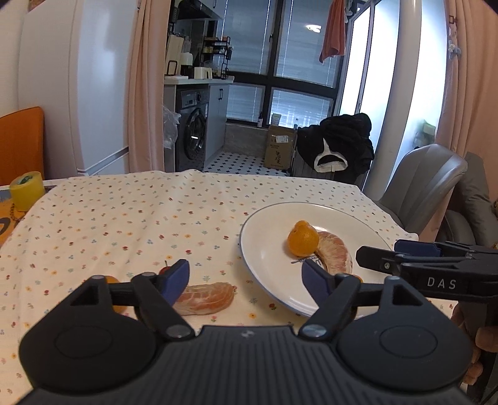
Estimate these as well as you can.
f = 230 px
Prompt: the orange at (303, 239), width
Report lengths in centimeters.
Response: 4.0 centimeters.

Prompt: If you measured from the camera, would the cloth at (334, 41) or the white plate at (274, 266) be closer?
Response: The white plate.

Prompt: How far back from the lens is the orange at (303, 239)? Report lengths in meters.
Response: 0.280 meters.

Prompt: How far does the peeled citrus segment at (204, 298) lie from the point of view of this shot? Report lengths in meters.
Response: 0.204 meters.

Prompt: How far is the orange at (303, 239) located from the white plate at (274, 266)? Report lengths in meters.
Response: 0.049 meters.

